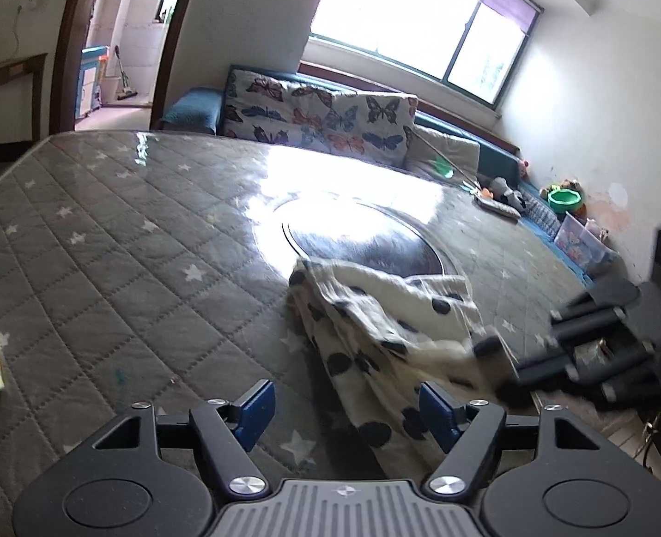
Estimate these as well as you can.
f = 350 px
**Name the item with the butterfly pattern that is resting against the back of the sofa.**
It is a cushion printed with butterflies.

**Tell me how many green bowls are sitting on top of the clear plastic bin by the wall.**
There is one green bowl on top of the bin.

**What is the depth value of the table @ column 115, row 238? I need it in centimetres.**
31.2 centimeters

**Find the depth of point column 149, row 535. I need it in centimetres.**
4.0 centimeters

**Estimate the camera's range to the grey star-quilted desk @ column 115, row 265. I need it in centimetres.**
28.2 centimeters

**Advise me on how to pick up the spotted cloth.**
Pinch a raised fold of the fabric and lift it slowly so that it doesn't snag or drag.

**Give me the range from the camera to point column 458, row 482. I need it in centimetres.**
5.6 centimeters

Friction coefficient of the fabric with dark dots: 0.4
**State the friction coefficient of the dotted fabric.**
The dotted fabric has a friction coefficient of 0.4.

